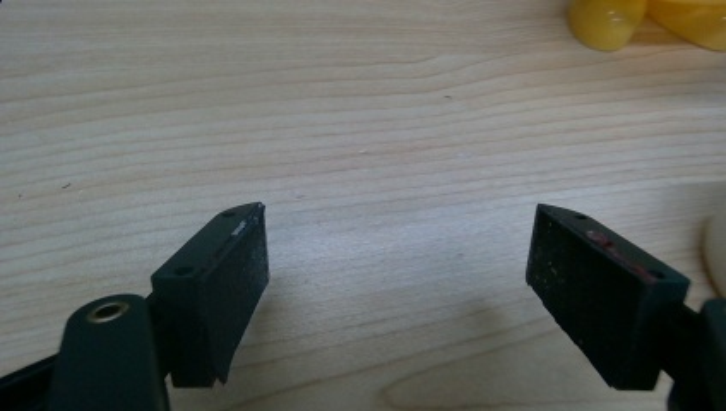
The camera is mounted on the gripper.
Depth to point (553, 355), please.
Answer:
around 4.1 in
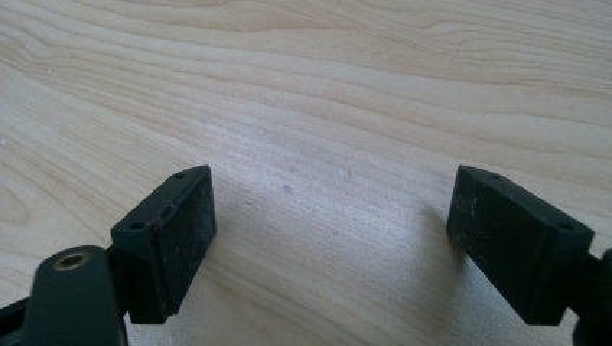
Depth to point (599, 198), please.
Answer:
around 4.3 in
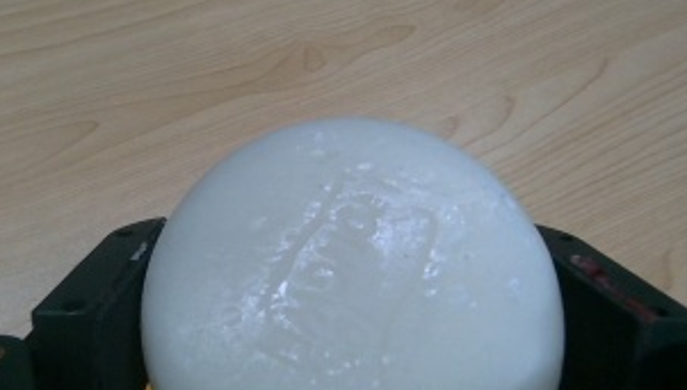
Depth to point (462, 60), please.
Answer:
around 10.4 in
